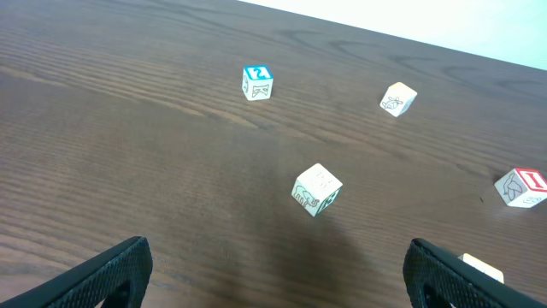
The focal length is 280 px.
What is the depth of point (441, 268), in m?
0.075
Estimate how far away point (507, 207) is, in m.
0.296
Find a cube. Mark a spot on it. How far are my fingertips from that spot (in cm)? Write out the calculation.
Where the fingertips would meet: at (272, 252), depth ≈ 9.5 cm
Cube: at (316, 189), depth ≈ 23.4 cm
Ahead = object depth − fingertip depth = 23.4 − 9.5 = 13.9 cm
Right of the fingertips ≈ 3.5 cm
Down from the fingertips ≈ -0.4 cm
Straight-line distance = √(ahead² + right² + down²) = √(13.9² + 3.5² + (-0.4)²) = 14.3 cm
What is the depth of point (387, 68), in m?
0.457
